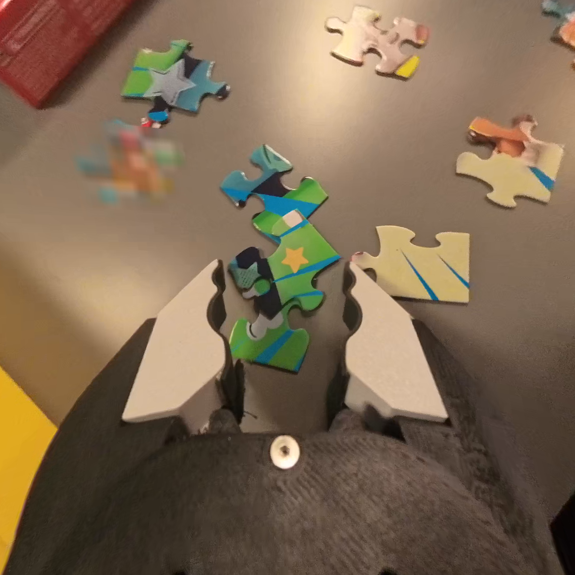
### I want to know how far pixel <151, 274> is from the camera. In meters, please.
0.158 meters

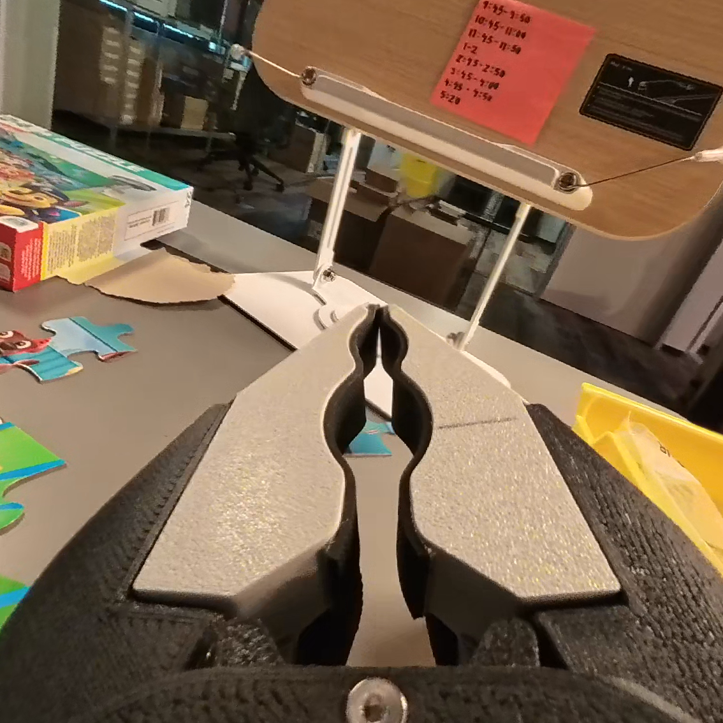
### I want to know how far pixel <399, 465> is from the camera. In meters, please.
0.288 meters

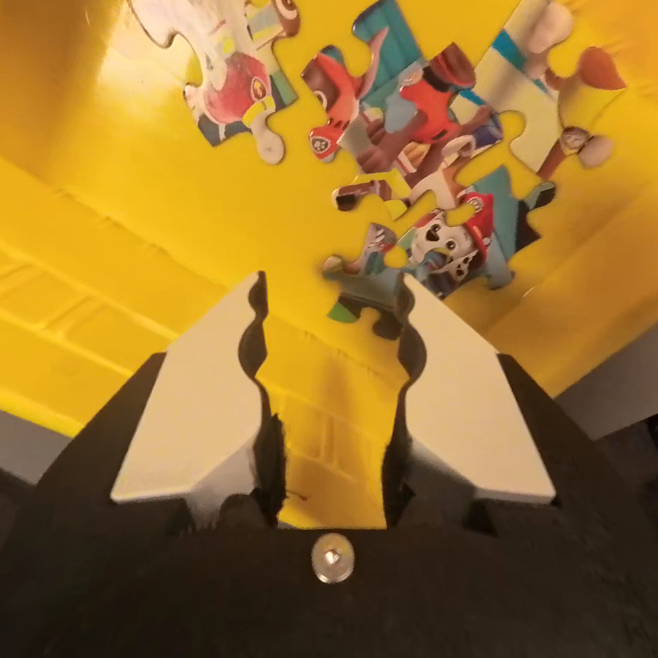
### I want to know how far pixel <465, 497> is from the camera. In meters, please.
0.065 meters

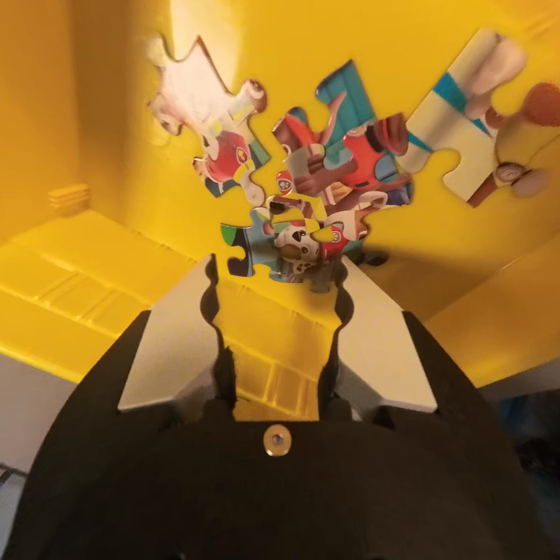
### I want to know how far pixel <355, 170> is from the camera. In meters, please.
0.123 meters

